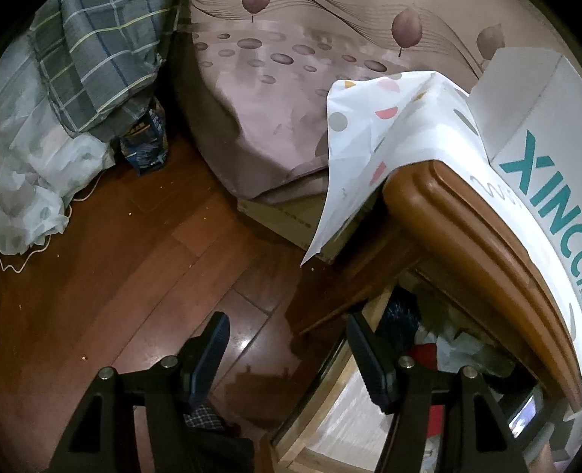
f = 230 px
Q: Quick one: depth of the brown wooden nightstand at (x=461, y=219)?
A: Roughly 8 centimetres
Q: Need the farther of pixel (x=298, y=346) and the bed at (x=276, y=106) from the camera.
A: Pixel (x=298, y=346)
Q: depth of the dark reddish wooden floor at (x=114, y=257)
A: Roughly 51 centimetres
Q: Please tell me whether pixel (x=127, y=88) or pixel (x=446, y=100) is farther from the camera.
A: Pixel (x=127, y=88)
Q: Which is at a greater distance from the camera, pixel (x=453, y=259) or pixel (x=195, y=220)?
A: Pixel (x=195, y=220)
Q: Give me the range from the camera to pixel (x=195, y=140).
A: Roughly 65 centimetres
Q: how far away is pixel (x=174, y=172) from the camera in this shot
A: Roughly 68 centimetres
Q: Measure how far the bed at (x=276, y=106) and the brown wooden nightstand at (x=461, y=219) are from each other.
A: Roughly 42 centimetres
